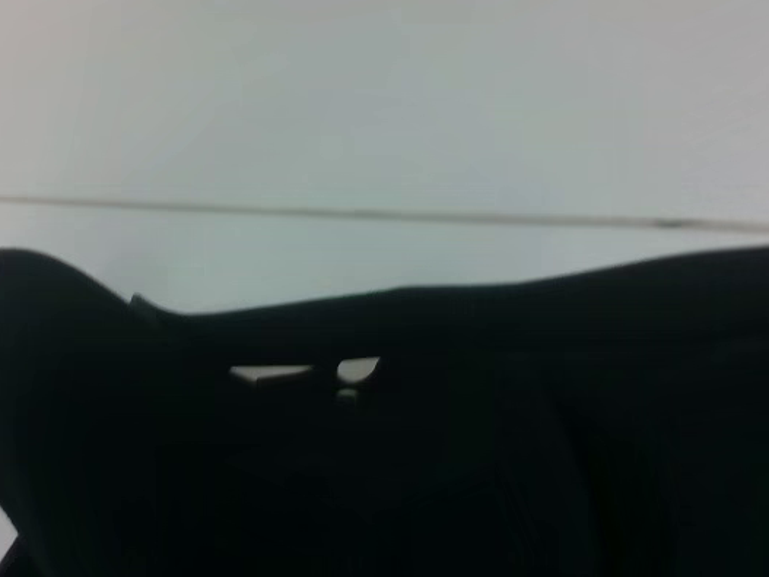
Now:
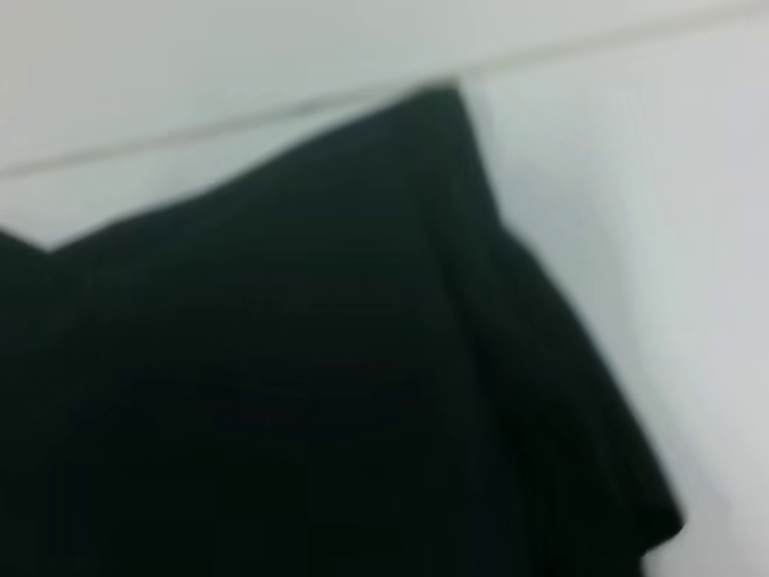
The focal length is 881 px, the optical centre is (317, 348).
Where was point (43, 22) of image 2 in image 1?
[356, 59]
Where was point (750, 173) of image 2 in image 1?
out of view
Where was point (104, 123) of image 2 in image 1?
[413, 173]
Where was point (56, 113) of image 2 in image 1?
[356, 151]
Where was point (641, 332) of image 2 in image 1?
out of view
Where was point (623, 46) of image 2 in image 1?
out of view
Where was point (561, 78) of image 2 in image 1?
out of view
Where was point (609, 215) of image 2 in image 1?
out of view
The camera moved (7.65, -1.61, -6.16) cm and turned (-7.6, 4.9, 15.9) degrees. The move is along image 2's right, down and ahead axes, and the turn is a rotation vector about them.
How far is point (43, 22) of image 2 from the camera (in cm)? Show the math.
Same point in image 1: (356, 59)
Lens distortion: small
Without the rotation = (356, 59) rotated by (7.6, -4.9, -15.9) degrees = (179, -66)
Disparity in x = 179 − 43 = 136 px
Pixels from centre = 179 − 317 = -138 px
Depth = (focal length × move right − pixels from centre × move ahead) ÷ disparity = (881 × 7.65 − (-138) × (-6.16)) ÷ 136 = (6739.65 − 850.08) ÷ 136 = 5889.57 ÷ 136 = 43.3 cm
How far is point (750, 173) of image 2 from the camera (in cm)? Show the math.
Same point in image 1: out of view, so can't triangulate
Depth ≈ 26.9 cm
